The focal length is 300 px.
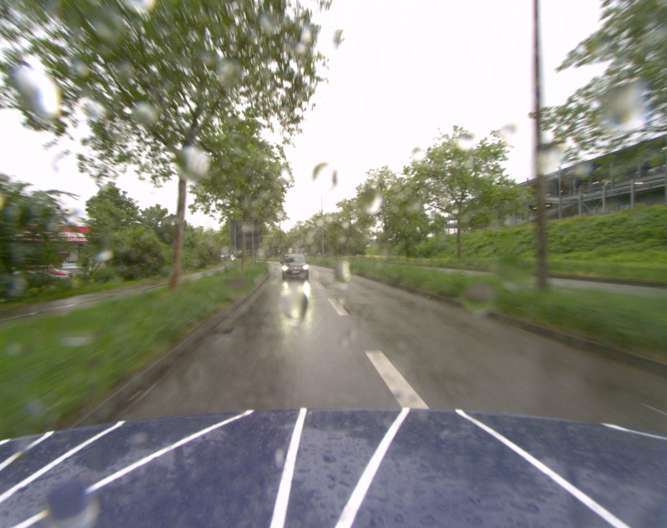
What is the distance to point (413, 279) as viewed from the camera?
11.8m

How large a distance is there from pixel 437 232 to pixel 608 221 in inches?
1375

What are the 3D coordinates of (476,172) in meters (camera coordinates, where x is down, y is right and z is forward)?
(-7.22, 11.13, 25.19)

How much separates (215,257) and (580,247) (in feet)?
156

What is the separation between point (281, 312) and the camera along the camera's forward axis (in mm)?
8700

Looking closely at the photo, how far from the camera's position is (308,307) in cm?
918

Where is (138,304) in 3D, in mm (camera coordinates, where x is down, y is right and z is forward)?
(1139, -5496, 8018)

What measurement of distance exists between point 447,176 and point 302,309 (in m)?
25.5

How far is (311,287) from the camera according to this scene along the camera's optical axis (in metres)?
14.5

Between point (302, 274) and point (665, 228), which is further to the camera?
point (665, 228)

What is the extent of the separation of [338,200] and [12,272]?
51.4 metres

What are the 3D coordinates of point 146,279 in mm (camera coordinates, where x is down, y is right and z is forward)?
(1102, -13135, 20047)

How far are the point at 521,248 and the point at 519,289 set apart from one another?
39.8m

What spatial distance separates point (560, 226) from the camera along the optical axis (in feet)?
137

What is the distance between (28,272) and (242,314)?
32.3 feet

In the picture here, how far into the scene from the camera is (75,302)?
1103 cm

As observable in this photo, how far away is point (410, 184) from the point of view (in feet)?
94.0

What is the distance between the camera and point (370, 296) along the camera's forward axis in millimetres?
11200

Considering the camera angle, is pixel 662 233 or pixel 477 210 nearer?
pixel 477 210

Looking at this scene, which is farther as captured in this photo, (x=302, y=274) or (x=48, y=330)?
(x=302, y=274)

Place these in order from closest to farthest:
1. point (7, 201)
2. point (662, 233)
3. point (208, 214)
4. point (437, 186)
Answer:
point (7, 201)
point (208, 214)
point (437, 186)
point (662, 233)

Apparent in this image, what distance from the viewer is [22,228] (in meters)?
10.4

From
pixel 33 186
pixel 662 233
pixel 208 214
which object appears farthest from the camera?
pixel 662 233
